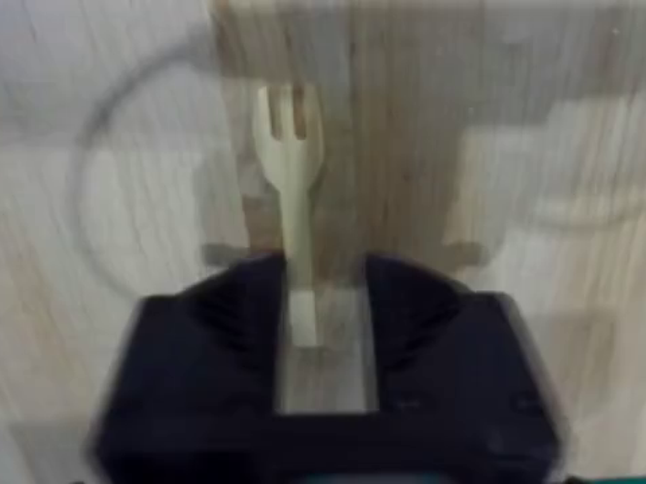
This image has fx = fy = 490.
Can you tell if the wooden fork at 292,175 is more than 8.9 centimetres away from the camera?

Yes

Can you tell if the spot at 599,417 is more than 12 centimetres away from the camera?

Yes

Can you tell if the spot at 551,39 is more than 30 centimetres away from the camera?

No

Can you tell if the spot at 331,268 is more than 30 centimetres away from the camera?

No

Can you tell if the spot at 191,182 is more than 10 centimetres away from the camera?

Yes

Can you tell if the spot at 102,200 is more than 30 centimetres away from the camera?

No

